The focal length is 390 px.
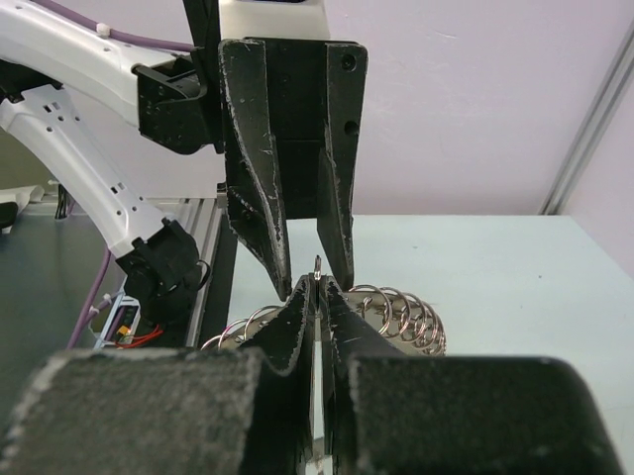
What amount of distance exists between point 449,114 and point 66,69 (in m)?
0.608

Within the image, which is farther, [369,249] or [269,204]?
[369,249]

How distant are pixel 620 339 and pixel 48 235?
961 millimetres

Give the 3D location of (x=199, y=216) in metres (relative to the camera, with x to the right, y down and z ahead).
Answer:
(-0.238, -0.046, 0.757)

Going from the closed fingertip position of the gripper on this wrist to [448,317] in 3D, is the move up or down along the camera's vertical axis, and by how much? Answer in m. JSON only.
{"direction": "down", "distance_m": 0.101}

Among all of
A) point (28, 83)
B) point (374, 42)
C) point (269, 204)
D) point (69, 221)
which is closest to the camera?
point (269, 204)

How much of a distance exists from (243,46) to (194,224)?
0.595 m

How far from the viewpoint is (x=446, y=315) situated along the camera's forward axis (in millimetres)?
590

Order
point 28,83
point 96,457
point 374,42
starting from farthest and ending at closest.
point 374,42 > point 28,83 > point 96,457

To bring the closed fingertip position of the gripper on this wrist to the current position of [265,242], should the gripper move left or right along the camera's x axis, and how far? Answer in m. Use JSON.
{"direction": "left", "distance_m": 0.025}

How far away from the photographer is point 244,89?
18.3cm

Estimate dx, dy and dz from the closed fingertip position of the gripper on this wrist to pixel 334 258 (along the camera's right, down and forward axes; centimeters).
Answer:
(0.7, -0.8, 3.4)

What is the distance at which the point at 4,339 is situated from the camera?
0.518 metres

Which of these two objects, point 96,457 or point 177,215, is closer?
point 96,457

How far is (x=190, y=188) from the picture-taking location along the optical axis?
2.566ft

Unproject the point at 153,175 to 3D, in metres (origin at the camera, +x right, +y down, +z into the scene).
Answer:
(-0.332, -0.126, 0.760)

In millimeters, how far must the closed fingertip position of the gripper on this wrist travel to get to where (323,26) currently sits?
138

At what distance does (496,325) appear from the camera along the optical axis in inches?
22.78

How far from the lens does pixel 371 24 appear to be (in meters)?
0.619

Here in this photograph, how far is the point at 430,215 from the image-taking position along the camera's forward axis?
0.862 metres

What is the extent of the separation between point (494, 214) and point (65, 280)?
0.849 metres

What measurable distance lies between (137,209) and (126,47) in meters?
0.193

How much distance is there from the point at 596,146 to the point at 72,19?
2.808ft

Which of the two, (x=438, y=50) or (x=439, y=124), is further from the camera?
(x=439, y=124)

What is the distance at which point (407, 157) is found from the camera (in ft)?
2.533

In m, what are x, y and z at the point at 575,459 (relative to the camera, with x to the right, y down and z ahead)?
(0.019, 0.017, 0.029)

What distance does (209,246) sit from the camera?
68.4 cm
